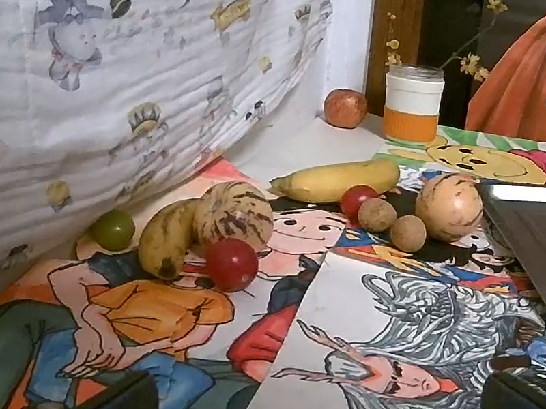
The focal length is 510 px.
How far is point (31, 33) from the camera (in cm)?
18.9
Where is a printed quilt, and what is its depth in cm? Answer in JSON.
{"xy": [8, 20], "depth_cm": 17.4}
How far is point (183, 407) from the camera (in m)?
0.198
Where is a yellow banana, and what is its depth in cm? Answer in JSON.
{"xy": [336, 180], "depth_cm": 43.2}
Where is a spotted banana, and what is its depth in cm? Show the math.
Location: (168, 238)
Endpoints: (145, 225), (191, 244)
Size in pixels = √((191 - 145)² + (244 - 225)²) = 50 px
Real size ≈ 3.0 cm
Distance from the camera = focal length × real size / size in pixels = 510 × 3.0 / 50 = 30.6 cm
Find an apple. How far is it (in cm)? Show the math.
Location: (346, 107)
Endpoints: (322, 109), (366, 109)
Size in pixels = 366 - 322 = 44 px
Real size ≈ 6.5 cm
Distance from the camera = focal length × real size / size in pixels = 510 × 6.5 / 44 = 75.3 cm
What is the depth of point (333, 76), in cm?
78.1
